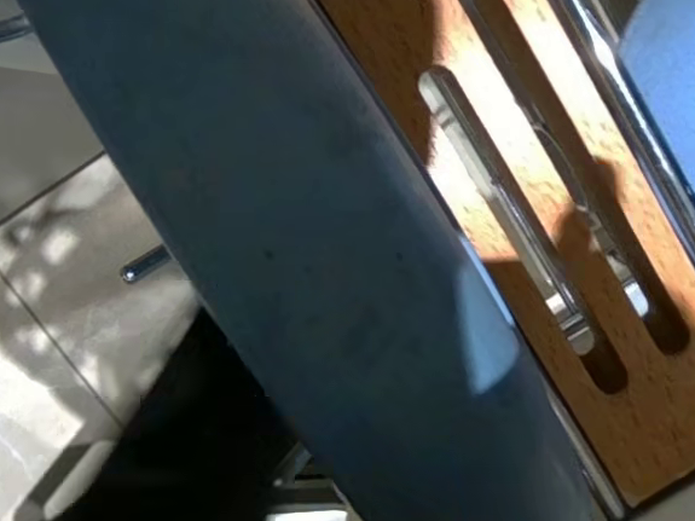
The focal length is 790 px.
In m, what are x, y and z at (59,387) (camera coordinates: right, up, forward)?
(-0.287, -0.128, 0.841)

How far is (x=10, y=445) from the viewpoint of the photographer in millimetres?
852

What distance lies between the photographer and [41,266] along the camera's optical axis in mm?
831

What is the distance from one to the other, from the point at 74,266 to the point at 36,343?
89 millimetres

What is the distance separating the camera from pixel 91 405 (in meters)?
0.839

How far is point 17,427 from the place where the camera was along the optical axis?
2.788ft

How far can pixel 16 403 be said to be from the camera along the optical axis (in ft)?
2.782

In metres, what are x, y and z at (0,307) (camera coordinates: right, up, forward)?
(-0.343, -0.047, 0.840)

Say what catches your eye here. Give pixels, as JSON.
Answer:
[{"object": "plate", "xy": [281, 215]}]

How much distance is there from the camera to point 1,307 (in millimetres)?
840

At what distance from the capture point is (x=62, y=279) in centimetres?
83.1

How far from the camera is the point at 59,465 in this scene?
2.786ft
